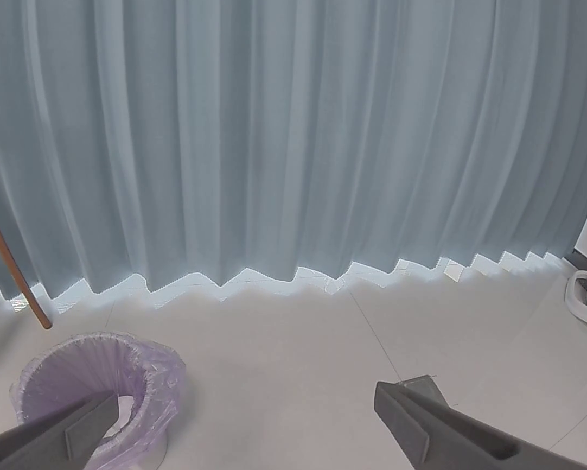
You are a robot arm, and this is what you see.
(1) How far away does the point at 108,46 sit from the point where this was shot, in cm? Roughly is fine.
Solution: 48 cm
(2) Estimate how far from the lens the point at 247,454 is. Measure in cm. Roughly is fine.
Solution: 46 cm
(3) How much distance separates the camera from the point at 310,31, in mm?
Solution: 595 mm
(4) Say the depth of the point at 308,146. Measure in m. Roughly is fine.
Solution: 0.74 m
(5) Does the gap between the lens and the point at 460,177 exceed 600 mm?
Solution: yes
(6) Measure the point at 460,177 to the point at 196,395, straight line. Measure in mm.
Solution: 1039 mm
